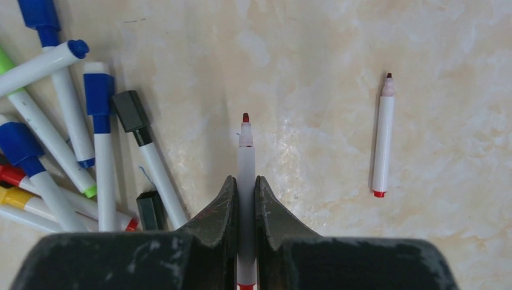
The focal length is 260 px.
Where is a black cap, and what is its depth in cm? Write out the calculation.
Pixel: (151, 214)
Endpoints: (139, 213), (163, 209)
Span in the image = √((163 − 139)² + (213 − 209)²) = 24 px
Real span ≈ 1.5 cm
Distance = focal length × real span ÷ span in the image = 260 × 1.5 ÷ 24 = 16.2 cm
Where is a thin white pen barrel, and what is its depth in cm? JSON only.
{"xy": [54, 199], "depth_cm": 15.0}
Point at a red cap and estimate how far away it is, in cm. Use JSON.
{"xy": [377, 193], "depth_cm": 18.7}
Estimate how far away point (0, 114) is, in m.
0.148
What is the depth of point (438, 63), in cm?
18.2
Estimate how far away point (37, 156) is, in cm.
15.3
